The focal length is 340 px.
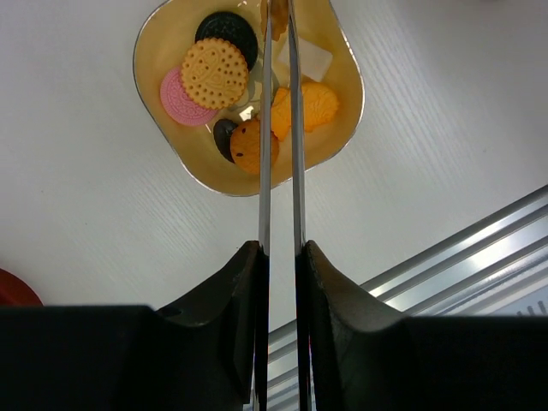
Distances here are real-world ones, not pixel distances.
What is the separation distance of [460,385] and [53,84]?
0.324 metres

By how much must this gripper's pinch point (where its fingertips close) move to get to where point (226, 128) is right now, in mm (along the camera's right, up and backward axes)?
(-41, 79, -108)

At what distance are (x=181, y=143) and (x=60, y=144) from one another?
112 millimetres

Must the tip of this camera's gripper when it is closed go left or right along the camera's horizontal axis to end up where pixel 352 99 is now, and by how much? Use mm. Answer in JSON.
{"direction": "right", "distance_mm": 53}

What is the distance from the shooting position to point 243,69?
0.781 feet

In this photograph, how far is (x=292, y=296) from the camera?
327mm

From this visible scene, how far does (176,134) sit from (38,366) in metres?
0.238

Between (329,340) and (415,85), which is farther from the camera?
(415,85)

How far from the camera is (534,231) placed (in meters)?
0.307

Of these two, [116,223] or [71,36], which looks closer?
[71,36]

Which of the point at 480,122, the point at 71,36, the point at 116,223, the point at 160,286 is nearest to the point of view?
the point at 71,36

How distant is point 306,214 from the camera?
30.0cm

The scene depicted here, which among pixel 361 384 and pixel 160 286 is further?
pixel 160 286

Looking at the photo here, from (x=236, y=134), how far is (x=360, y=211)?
12.9 cm

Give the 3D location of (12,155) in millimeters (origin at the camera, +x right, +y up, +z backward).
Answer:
(-226, 43, -280)

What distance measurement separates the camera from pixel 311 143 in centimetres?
26.3

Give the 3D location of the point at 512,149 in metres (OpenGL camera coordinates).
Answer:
(0.200, 0.048, -0.282)

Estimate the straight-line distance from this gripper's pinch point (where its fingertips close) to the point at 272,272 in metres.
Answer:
0.174

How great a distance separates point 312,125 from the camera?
26.0 cm

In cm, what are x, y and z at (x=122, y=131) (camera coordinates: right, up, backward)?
(-12.8, 6.2, -27.5)

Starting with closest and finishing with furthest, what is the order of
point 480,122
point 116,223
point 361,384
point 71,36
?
point 361,384, point 71,36, point 480,122, point 116,223

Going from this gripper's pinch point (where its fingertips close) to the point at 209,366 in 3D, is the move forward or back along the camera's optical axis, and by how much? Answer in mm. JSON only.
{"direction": "back", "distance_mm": 93}

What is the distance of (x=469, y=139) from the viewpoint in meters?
0.279

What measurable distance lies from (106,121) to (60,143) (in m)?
0.046

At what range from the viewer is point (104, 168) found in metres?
0.284

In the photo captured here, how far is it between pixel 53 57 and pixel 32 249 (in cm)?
17.3

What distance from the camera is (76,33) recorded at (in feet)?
0.824
